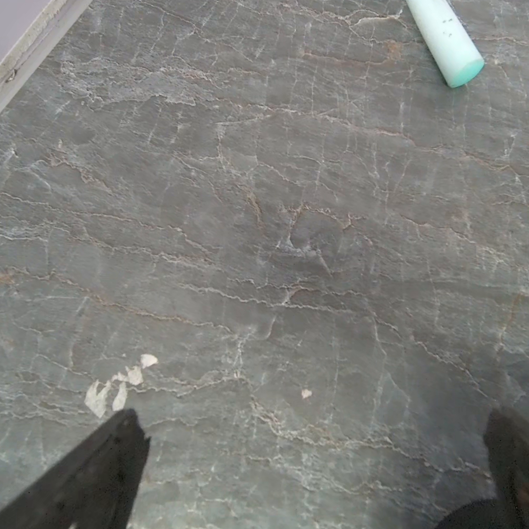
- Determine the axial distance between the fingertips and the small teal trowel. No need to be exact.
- Approx. 20 centimetres.
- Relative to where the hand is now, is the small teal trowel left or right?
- The answer is right.
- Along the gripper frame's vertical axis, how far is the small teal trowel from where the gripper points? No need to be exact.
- Go 8 centimetres up.
